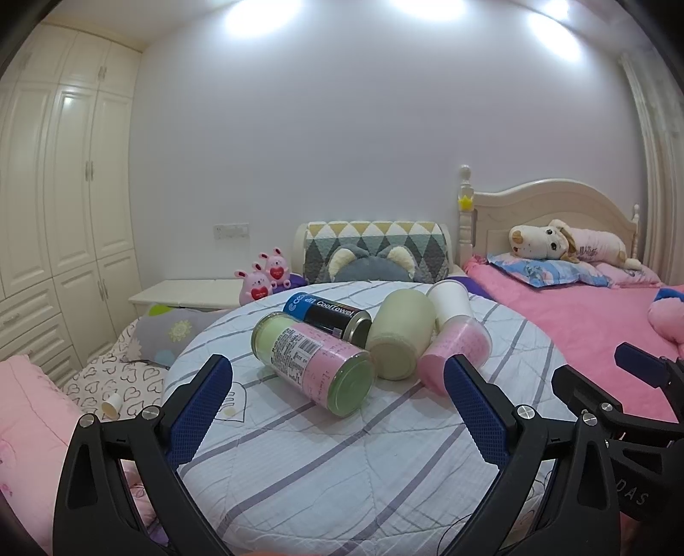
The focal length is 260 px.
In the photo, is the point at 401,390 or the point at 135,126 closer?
the point at 401,390

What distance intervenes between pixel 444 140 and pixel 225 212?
1.245 meters

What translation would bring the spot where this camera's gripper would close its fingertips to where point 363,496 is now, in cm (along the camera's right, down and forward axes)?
(1.9, 11.4, 0.6)

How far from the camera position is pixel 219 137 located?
4.059ft

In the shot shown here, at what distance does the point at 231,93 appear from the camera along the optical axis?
1137 mm

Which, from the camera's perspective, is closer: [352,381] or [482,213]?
[352,381]

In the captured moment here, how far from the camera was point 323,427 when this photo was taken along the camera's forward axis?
20.6 centimetres

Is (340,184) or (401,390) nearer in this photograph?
(401,390)

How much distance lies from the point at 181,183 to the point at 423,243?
1441mm

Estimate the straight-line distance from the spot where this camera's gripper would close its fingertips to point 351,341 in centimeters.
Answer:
16.7

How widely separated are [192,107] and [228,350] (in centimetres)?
161.6

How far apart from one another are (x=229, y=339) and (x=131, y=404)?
0.766m

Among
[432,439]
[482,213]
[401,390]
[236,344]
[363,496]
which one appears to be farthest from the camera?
[482,213]

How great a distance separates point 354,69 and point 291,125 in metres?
0.459

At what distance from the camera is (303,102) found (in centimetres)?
113.0

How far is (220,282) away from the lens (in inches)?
58.42

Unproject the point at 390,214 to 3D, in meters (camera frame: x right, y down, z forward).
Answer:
(0.273, -0.332, 1.275)

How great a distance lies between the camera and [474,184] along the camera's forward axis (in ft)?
3.799

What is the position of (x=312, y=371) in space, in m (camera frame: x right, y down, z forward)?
(-0.020, 0.077, 0.213)

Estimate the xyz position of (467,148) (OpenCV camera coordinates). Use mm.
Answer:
(667, -672, 1101)

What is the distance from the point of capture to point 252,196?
1.335 metres

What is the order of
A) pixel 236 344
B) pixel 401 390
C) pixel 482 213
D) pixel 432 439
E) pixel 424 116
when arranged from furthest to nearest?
pixel 482 213, pixel 424 116, pixel 236 344, pixel 401 390, pixel 432 439

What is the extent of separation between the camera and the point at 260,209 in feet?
4.435

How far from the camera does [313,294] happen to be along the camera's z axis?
53.5cm

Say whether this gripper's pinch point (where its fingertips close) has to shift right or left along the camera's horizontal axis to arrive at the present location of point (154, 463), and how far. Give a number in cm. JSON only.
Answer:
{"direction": "left", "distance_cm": 4.5}

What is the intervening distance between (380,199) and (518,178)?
2.634 ft

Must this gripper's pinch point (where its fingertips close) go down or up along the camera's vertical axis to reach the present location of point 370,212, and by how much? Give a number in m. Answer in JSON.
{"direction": "up", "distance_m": 0.375}
